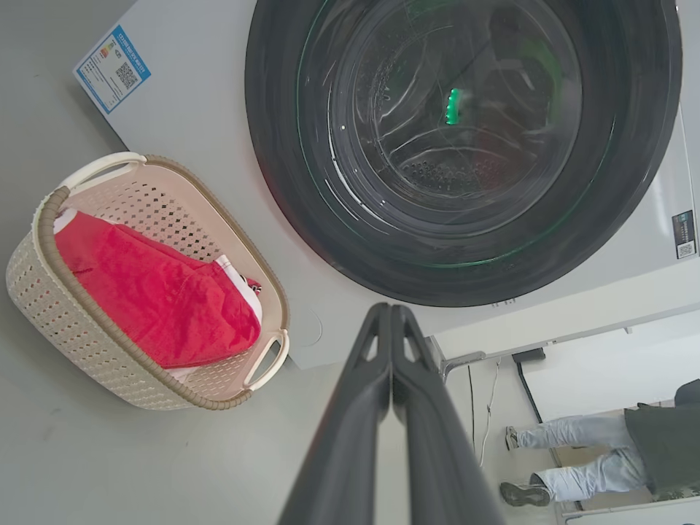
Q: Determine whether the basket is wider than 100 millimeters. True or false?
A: true
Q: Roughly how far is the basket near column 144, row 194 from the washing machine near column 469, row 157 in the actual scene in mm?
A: 398
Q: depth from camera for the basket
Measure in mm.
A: 411
